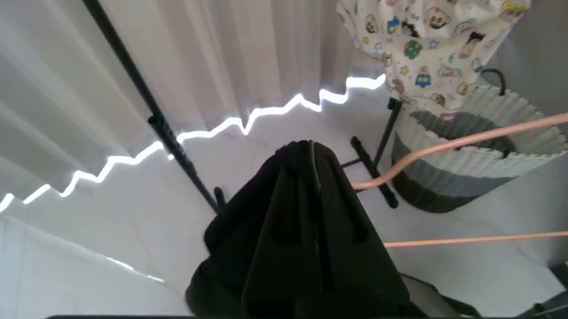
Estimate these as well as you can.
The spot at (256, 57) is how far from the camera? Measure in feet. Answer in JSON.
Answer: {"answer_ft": 4.2}
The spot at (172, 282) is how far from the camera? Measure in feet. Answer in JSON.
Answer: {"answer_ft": 3.9}
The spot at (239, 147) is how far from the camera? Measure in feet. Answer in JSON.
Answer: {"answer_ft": 4.9}
